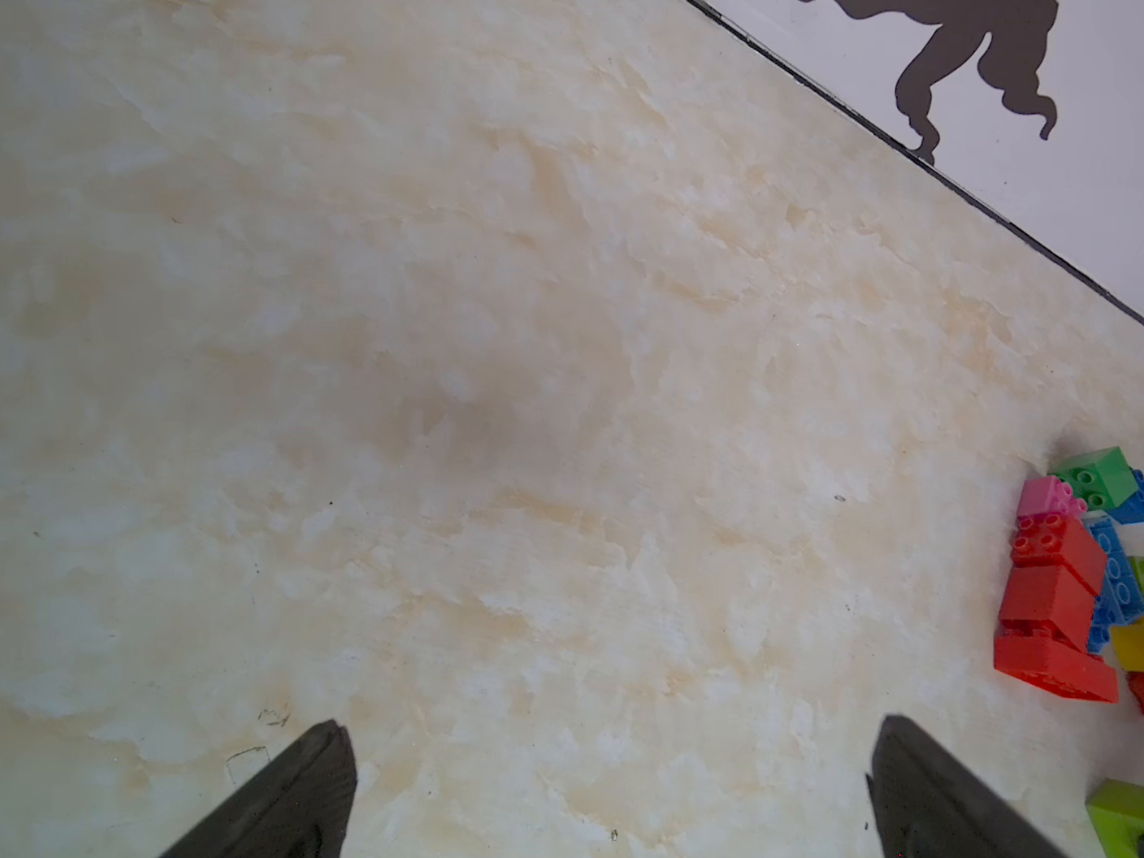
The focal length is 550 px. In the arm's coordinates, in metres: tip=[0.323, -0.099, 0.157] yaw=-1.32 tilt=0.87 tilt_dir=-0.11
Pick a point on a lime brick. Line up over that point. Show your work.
Lime brick: pixel (1129, 817)
Going straight down, the gripper lands at: (470, 691)
Gap right in the picture ≈ 0.385 m
Gap up in the picture ≈ -0.077 m
Picture right, in the arm's axes = (cos(yaw), sin(yaw)) = (cos(-1.32), sin(-1.32)) = (0.248, -0.969)
Picture up, in the arm's axes = (-sin(yaw), cos(yaw)) = (0.969, 0.248)
Move = gap right × picture right + gap up × picture up = 0.385 × (0.248, -0.969) + (-0.077) × (0.969, 0.248) = (0.021, -0.392) m
New position = tip + move = (0.323, -0.099) + (0.021, -0.392) = (0.344, -0.491) m
Length of the move = √(0.021² + (-0.392)²) = 0.393 m
Lined up before moving (within 0.02 m)? 0.393 ≥ 0.02, so no
